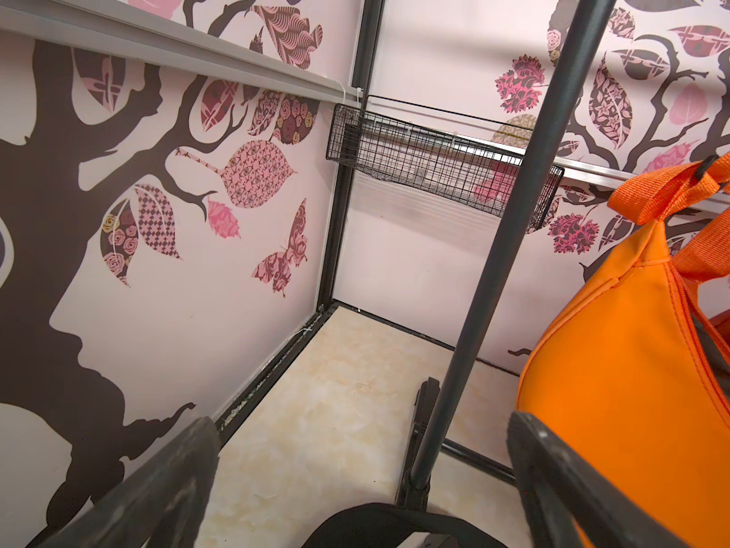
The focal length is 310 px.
**Where does the dark orange bag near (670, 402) sit, left or right, with respect to the gripper?**
Horizontally, the dark orange bag is offset from the gripper to the right.

**how far do the fingers have to go forward to get to the dark orange bag**
Moving straight along its axis, the tool tip reaches the level of the dark orange bag after 100 mm.

